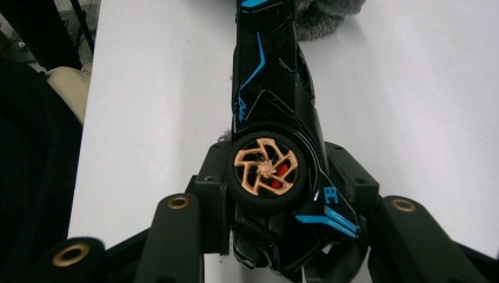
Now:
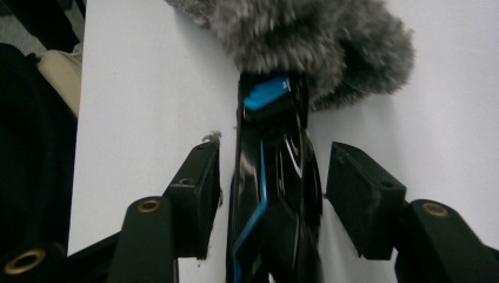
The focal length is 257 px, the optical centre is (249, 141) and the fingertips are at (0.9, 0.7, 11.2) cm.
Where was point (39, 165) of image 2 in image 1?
[43, 162]
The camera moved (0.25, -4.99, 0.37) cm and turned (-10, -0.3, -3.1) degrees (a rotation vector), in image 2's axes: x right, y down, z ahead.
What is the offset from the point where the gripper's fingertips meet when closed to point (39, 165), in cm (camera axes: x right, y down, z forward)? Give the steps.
In image 1: (43, 162)
Lens distortion: small
Without the rotation = (43, 162) rotated by (10, 0.3, 3.1) degrees = (45, 106)
Parallax in y = 106 - 165 = -59 px
Pixels from centre = 106 - 141 = -35 px
Depth = (focal length × move down - pixels from centre × move ahead) / parallax = (257 × (-4.99) - (-35) × 0.37) / (-59) = (-1282.43 - (-12.95)) / (-59) = -1269.48 / (-59) = 21.5 cm
Right of the camera ≈ -17.8 cm
Down from the camera ≈ 2.1 cm
From the fingertips = (right, down, depth) - fingertips = (-17.8, 2.1, 21.5) - (0.9, 0.7, 11.2) = (-18.7, 1.4, 10.3) cm
Between the fingers? no
